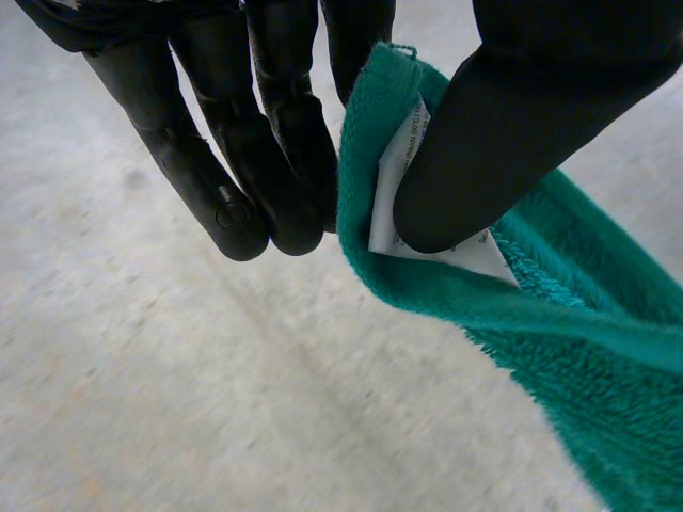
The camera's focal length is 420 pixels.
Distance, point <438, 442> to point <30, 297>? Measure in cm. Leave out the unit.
76.0
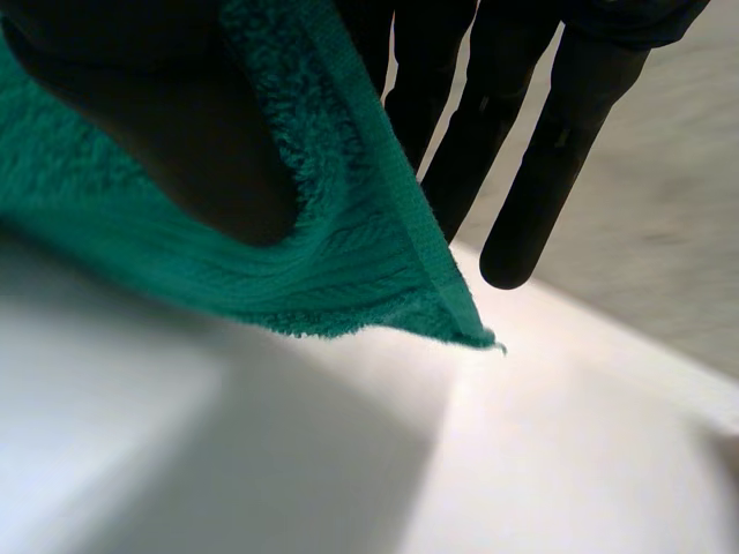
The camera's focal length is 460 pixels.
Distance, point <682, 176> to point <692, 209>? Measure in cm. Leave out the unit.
3.8
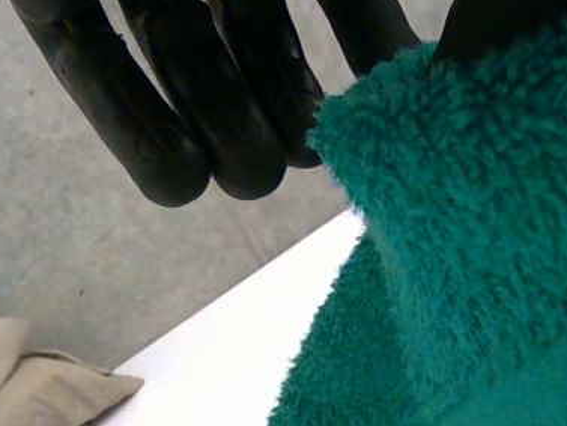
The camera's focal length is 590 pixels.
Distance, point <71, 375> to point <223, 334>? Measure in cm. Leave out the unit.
15.9
